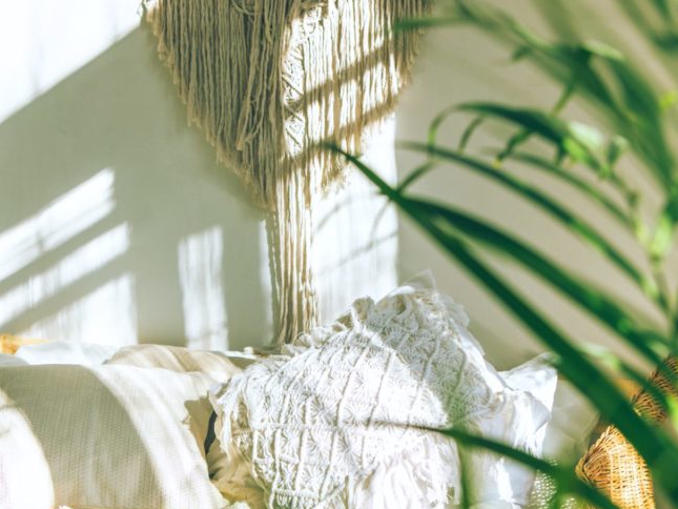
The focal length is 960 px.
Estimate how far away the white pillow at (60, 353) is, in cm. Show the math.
Edge pixels: (16, 351), (113, 354)
Actual span: about 28.1 cm
Span in pixels = sqrt((113 - 16)^2 + (354 - 351)^2) = 97 px
Distance from the camera = focal length * actual span / span in pixels = 960 * 28.1 / 97 = 278.1 cm
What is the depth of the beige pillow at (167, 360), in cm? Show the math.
Edge pixels: (118, 350), (240, 371)
Actual span: about 33.5 cm
Span in pixels = sqrt((240 - 118)^2 + (371 - 350)^2) = 124 px
Distance from the camera = focal length * actual span / span in pixels = 960 * 33.5 / 124 = 259.4 cm
